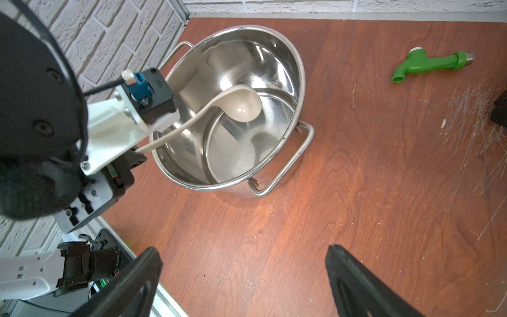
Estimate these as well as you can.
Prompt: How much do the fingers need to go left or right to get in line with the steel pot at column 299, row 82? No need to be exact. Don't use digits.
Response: right seven centimetres

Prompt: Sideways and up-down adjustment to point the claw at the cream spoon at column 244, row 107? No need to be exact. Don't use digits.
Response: left zero centimetres, then up one centimetre

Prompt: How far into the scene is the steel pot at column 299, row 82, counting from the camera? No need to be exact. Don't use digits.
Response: twenty-six centimetres

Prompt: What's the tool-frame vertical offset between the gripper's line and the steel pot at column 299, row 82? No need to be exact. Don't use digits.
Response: up six centimetres

